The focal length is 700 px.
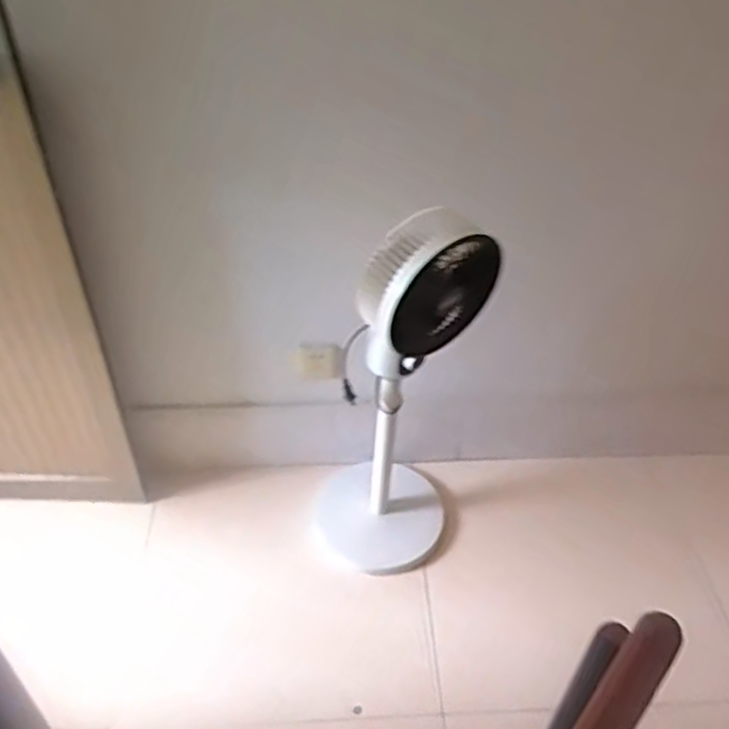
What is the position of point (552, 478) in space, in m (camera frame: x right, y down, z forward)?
(0.473, 0.288, 1.763)

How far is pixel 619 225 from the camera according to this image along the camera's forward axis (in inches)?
69.93

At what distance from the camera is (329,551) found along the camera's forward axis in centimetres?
146.7

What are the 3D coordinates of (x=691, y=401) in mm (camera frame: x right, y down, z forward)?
(897, 102, 1916)

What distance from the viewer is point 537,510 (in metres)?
1.654

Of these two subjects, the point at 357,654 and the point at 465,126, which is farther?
the point at 465,126

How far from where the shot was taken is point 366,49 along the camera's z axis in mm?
1466

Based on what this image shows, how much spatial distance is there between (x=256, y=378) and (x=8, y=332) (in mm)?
538

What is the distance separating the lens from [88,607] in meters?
1.590

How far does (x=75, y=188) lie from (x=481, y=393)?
1014 mm

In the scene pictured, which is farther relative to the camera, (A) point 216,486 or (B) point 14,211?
(A) point 216,486

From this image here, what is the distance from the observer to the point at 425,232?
1.034m

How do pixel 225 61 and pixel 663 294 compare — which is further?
pixel 663 294

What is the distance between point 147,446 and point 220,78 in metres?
0.814

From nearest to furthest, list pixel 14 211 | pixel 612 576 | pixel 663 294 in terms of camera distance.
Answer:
pixel 14 211
pixel 612 576
pixel 663 294

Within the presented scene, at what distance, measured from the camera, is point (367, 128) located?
61.31 inches

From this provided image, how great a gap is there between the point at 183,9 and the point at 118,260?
0.476 metres

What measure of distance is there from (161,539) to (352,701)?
61.8 cm

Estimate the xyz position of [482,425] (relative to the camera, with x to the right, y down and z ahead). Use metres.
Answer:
(0.295, 0.153, 1.745)

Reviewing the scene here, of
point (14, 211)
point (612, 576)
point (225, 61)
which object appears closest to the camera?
point (14, 211)

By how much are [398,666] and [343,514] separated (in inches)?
13.05

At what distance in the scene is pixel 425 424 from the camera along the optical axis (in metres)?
1.693

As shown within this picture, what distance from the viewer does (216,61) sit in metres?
1.317
